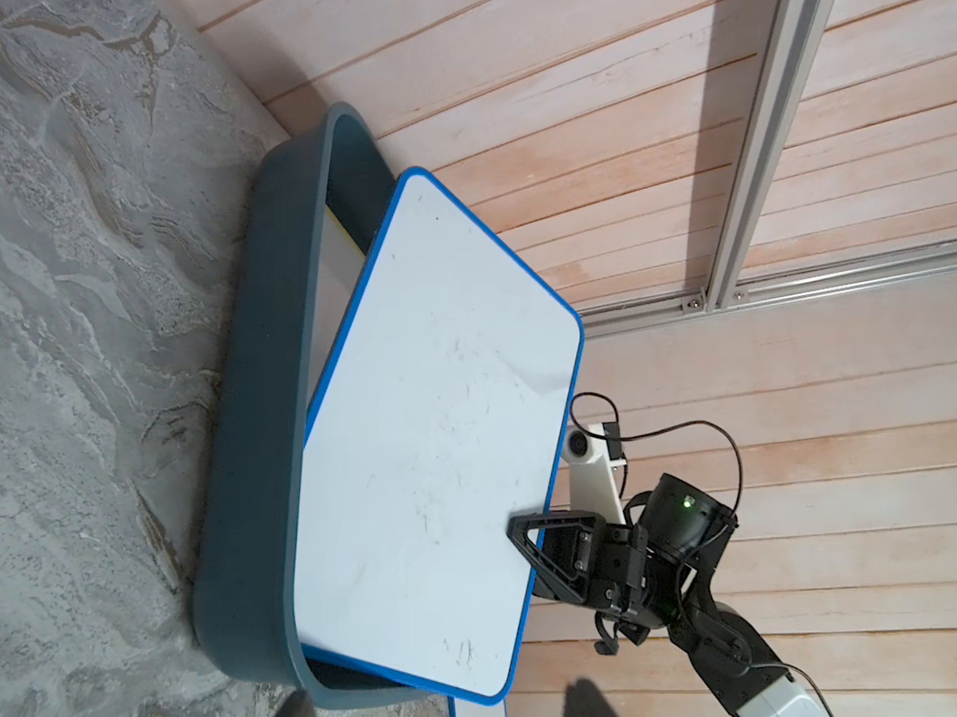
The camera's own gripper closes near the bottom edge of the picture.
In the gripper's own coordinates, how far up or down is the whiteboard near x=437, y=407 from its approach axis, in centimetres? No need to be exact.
8 cm down.
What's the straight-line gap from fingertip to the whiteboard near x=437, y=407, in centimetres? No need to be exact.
Approx. 27 cm.
